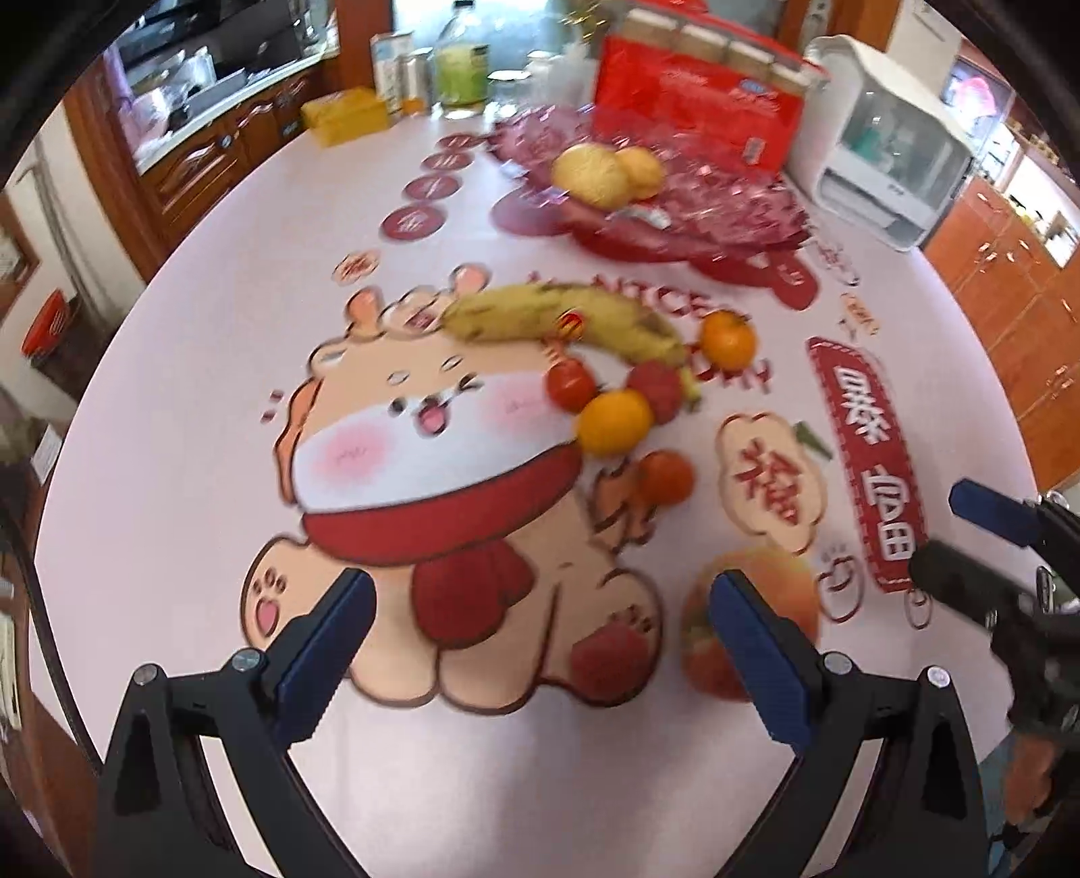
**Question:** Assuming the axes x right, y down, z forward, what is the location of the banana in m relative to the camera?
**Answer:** 0.029, -0.076, 0.213

